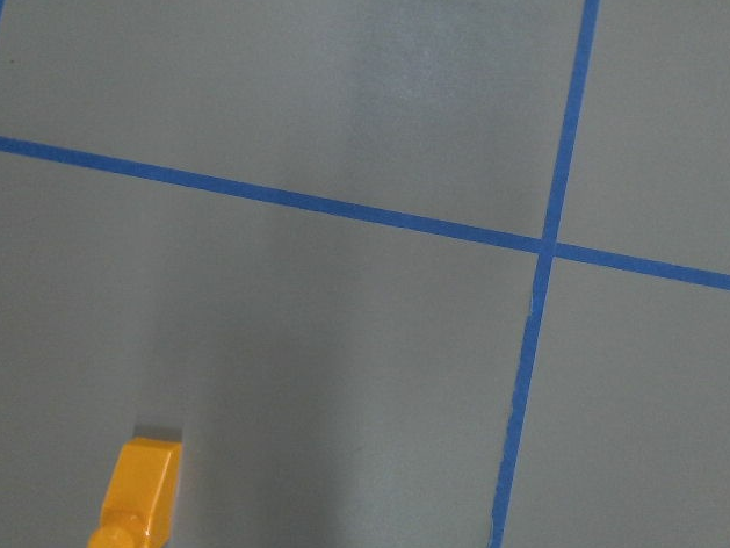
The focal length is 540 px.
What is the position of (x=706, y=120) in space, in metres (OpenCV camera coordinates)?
(0.229, -0.103, 0.358)

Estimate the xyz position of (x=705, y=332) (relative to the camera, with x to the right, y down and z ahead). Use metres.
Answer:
(0.224, 0.039, 0.352)

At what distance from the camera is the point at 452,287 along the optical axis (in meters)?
0.354

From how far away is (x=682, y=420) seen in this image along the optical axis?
35.0 cm

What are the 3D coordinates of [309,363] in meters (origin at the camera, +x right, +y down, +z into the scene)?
(-0.037, 0.059, 0.353)

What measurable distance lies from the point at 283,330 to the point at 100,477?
0.153 m

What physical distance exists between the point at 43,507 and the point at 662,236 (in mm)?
444

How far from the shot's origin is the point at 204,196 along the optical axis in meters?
0.358

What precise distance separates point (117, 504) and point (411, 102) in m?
0.309

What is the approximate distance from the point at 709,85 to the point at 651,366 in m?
0.193

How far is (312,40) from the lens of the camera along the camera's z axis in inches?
14.26

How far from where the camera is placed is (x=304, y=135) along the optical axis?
1.179 ft

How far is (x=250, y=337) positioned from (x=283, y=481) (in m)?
0.096

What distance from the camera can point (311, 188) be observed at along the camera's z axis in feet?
1.175

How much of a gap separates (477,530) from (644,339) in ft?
0.542

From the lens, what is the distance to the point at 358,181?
358 mm

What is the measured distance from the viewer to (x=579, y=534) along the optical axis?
13.65 inches

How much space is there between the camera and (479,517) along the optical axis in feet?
1.141
